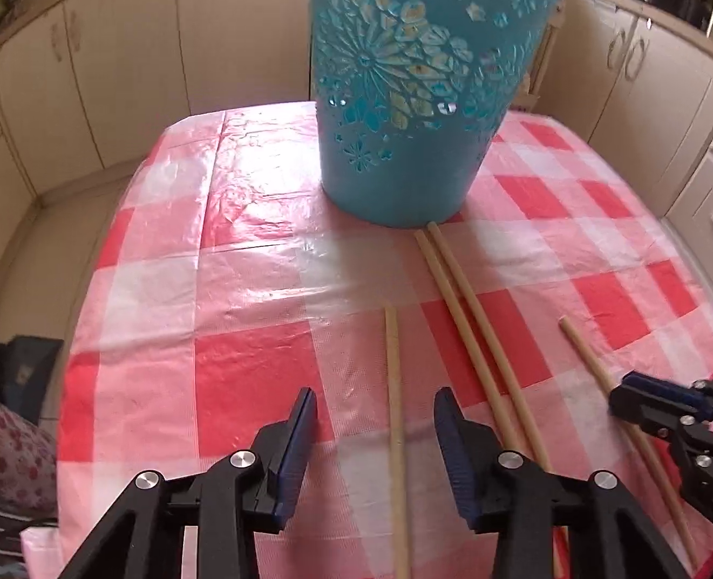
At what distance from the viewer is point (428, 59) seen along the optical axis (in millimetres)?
109

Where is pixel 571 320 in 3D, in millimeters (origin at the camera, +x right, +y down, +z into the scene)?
(126, 16, 165)

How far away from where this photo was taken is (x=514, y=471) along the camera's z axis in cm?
6.6

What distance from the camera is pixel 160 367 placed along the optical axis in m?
0.13

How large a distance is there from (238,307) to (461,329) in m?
0.11

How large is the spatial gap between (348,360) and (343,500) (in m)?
0.06

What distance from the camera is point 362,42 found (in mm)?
111

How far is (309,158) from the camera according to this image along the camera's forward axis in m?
0.24

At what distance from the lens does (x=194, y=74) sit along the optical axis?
72.6 centimetres

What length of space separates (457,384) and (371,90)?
0.449 ft

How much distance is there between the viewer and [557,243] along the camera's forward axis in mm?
205

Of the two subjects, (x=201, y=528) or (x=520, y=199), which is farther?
(x=520, y=199)

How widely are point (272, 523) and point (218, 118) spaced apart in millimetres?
331

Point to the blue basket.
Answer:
[408, 102]

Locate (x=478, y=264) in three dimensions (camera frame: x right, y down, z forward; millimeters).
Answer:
(71, -15, 185)

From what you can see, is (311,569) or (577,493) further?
(311,569)

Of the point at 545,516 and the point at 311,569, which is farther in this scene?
the point at 311,569

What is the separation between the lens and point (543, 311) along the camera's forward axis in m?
0.17
